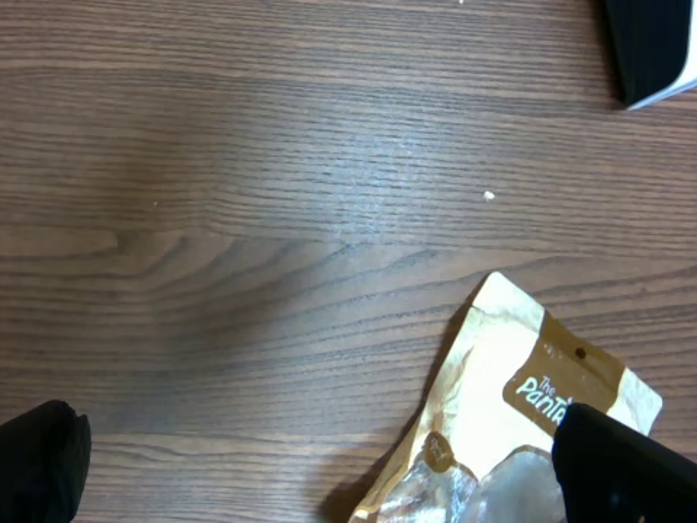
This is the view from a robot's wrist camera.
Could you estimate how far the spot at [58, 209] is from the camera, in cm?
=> 25
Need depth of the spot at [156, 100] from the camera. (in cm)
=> 25
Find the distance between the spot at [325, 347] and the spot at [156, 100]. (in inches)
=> 7
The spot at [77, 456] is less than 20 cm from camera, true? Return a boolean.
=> true
